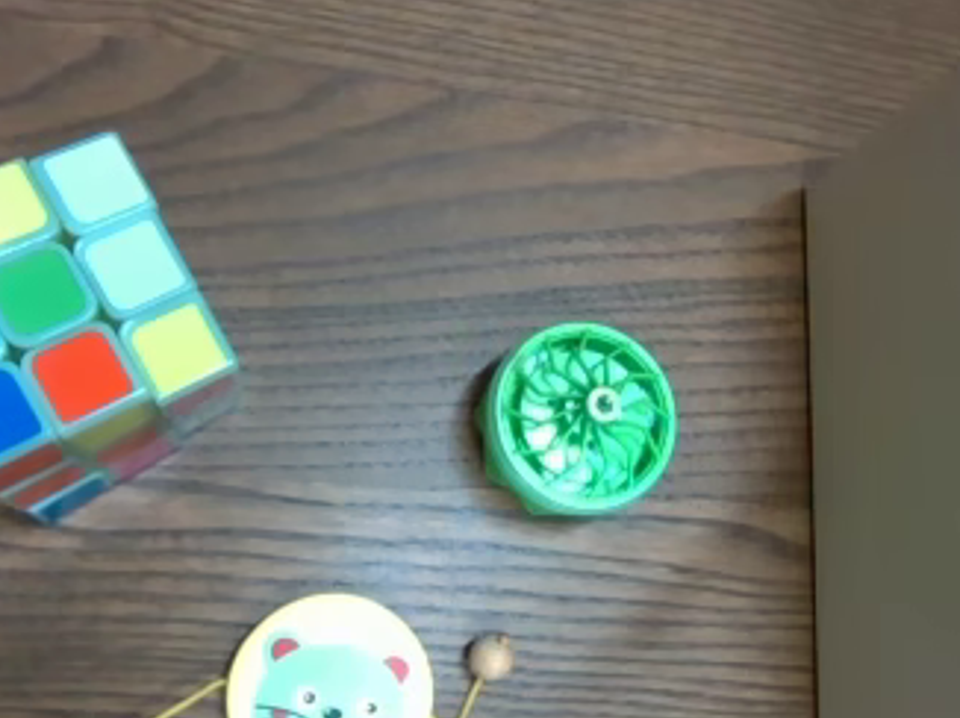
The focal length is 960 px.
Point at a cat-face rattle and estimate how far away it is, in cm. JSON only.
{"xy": [331, 707], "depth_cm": 23.5}
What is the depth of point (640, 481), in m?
0.255
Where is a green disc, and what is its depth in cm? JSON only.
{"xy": [584, 419], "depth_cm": 25.3}
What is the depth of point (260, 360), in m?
0.254
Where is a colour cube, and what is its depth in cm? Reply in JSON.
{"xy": [42, 322], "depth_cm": 18.6}
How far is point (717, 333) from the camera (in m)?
0.296
